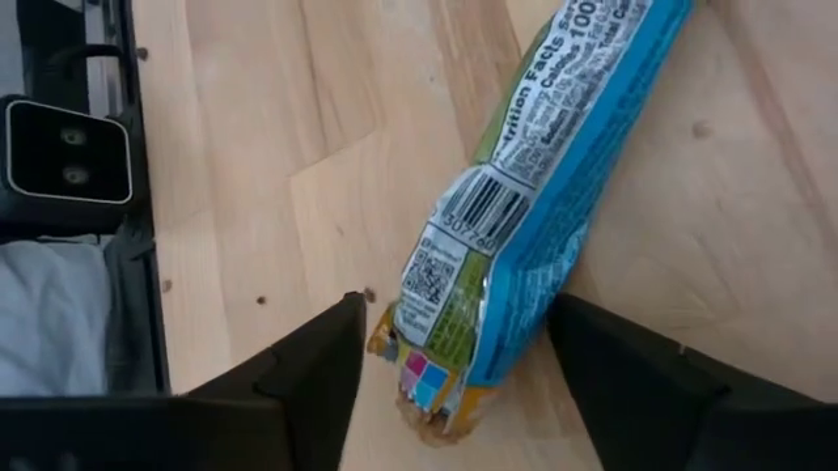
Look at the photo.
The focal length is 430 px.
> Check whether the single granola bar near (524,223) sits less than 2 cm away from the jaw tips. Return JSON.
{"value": false}
